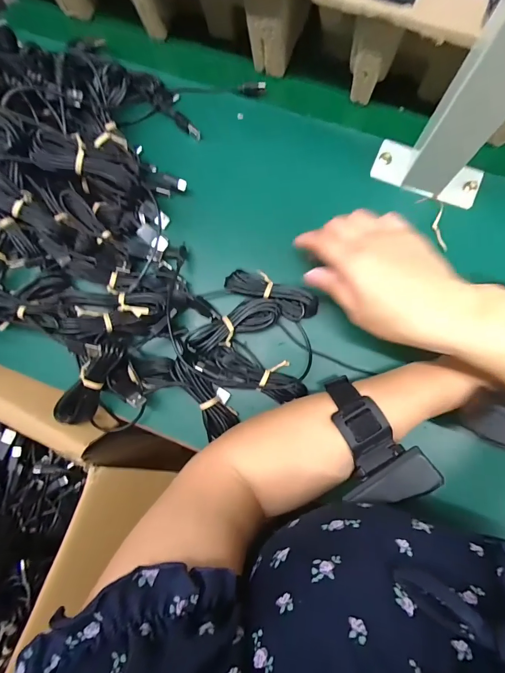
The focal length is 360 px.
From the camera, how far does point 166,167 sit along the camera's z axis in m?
0.371

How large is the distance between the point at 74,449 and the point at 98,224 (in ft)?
0.685

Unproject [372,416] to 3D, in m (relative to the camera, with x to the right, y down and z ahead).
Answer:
(0.091, 0.061, 0.273)

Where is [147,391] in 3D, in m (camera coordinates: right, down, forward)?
(-0.096, 0.050, 0.327)

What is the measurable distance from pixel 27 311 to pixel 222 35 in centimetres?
35.9

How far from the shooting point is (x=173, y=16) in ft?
1.223

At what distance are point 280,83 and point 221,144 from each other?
0.089 m

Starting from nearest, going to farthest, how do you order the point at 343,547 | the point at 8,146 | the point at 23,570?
the point at 343,547, the point at 8,146, the point at 23,570

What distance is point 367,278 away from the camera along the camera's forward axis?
0.240 meters

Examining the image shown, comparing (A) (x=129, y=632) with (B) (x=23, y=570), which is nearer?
(A) (x=129, y=632)

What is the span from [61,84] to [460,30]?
326mm

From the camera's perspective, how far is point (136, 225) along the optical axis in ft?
1.164

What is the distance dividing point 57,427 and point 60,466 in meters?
0.092

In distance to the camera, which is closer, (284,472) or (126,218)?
(284,472)

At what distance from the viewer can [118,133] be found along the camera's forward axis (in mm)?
341

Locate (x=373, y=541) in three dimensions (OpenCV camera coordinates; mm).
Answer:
(66, 112, 197)

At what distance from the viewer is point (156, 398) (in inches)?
13.66

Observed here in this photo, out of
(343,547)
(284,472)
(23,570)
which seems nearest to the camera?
(343,547)

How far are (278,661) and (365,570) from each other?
0.188ft

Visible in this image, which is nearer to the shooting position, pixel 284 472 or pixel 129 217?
pixel 284 472

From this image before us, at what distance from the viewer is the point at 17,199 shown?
30.0 cm

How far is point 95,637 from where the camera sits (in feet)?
0.529

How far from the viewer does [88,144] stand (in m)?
0.324
